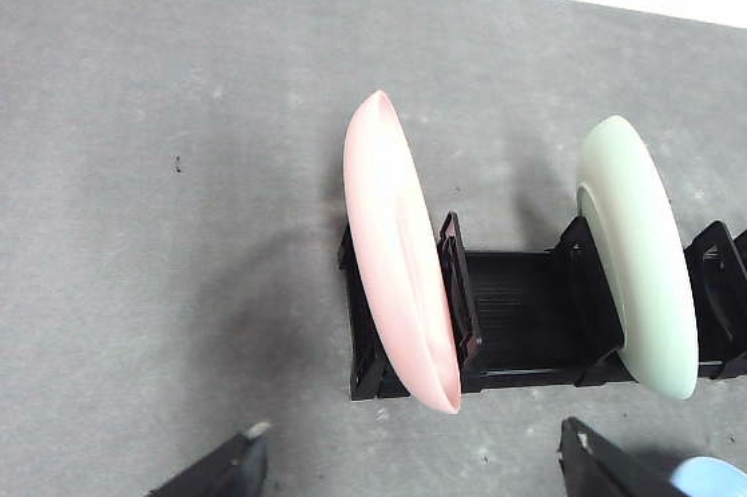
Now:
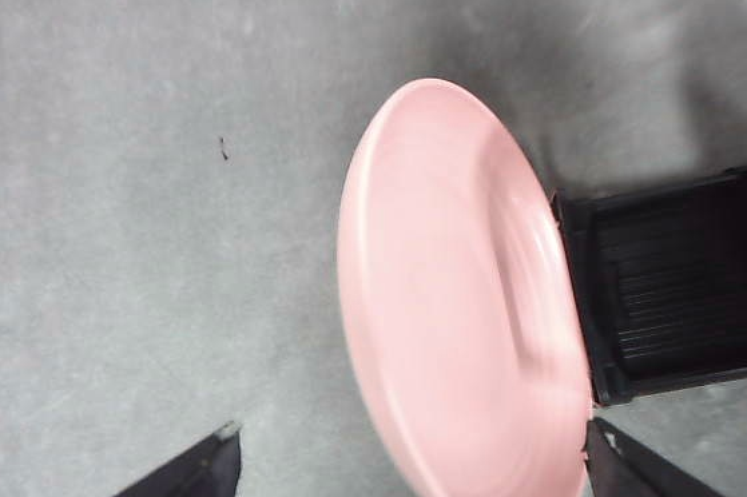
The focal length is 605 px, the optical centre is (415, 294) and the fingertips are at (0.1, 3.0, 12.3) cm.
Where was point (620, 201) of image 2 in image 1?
[479, 253]
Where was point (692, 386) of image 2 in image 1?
[521, 385]
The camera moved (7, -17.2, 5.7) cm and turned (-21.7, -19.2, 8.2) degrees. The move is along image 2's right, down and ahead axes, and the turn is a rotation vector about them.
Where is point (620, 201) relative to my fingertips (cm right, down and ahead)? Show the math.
Match in image 1: (479, 253)
Lens distortion: small
Without the rotation = (479, 253) rotated by (21.7, 19.2, -8.2) degrees = (696, -44)
Shift in y = -44 - 201 = -245 px
Pixels from centre = -44 - 294 = -338 px
Depth = (focal length × move down - pixels from centre × move ahead) / shift = (605 × (-17.2) - (-338) × 5.7) / (-245) = (-10406 - (-1926.6)) / (-245) = -8479.4 / (-245) = 34.6 cm
Right of the camera = (x - centre x) × depth / focal length = (620 - 415) × 34.6 / 605 = 11.7 cm
Down from the camera = (y - centre y) × depth / focal length = (201 - 294) × 34.6 / 605 = -5.3 cm
From the fingertips = (right, down, depth) - fingertips = (11.7, -5.3, 34.6) - (0.1, 3.0, 12.3) = (11.6, -8.3, 22.3) cm
Between the fingers? no
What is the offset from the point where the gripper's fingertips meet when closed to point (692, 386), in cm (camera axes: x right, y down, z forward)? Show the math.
Match in image 1: (521, 385)
Lens distortion: small
Without the rotation = (521, 385) rotated by (21.7, 19.2, -8.2) degrees = (756, 112)
Shift in y = 112 - 386 = -274 px
Pixels from centre = 112 - 294 = -182 px
Depth = (focal length × move down - pixels from centre × move ahead) / shift = (605 × (-17.2) - (-182) × 5.7) / (-274) = (-10406 - (-1037.4)) / (-274) = -9368.6 / (-274) = 34.2 cm
Right of the camera = (x - centre x) × depth / focal length = (692 - 415) × 34.2 / 605 = 15.7 cm
Down from the camera = (y - centre y) × depth / focal length = (386 - 294) × 34.2 / 605 = 5.2 cm
From the fingertips = (right, down, depth) - fingertips = (15.7, 5.2, 34.2) - (0.1, 3.0, 12.3) = (15.6, 2.2, 21.9) cm
Between the fingers? no
